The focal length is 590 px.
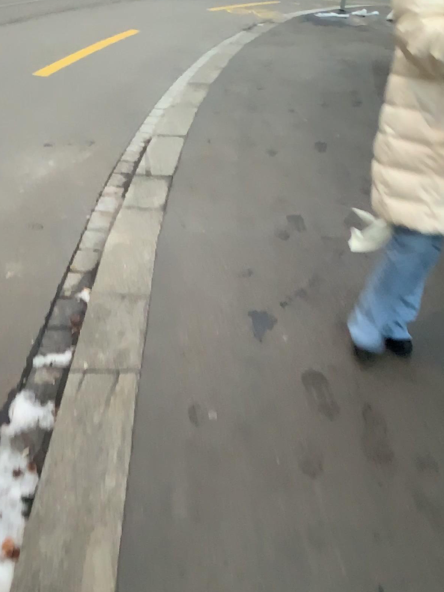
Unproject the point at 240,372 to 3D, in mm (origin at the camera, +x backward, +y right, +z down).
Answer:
(-2032, 63, 262)

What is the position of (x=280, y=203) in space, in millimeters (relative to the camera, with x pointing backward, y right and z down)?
(-3358, 326, -520)

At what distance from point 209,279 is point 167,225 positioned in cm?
61

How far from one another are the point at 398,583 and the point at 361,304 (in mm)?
897

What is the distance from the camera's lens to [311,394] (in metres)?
1.96

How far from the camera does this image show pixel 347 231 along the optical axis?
3.02m

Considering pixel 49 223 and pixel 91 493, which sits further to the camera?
pixel 49 223

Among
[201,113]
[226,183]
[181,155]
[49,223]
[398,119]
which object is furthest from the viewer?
[201,113]

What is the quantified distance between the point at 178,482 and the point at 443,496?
0.73 meters

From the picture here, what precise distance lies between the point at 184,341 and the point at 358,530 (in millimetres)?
911

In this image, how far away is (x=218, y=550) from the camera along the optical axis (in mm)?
1455

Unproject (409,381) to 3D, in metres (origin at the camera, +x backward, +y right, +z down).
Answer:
(-2.06, 0.64, 0.29)

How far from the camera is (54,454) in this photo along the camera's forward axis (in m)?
1.73

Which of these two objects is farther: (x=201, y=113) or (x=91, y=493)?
(x=201, y=113)

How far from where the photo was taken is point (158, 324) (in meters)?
2.25

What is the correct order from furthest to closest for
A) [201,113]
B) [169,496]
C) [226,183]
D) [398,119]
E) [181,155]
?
[201,113] > [181,155] > [226,183] > [398,119] > [169,496]

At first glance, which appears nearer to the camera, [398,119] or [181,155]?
[398,119]

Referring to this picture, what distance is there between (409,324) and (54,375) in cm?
136

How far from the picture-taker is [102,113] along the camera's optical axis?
4860 mm

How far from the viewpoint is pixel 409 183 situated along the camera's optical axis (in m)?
1.68

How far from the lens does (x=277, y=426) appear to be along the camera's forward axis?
1831 mm

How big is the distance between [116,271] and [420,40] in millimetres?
1551

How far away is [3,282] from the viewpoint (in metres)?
2.61
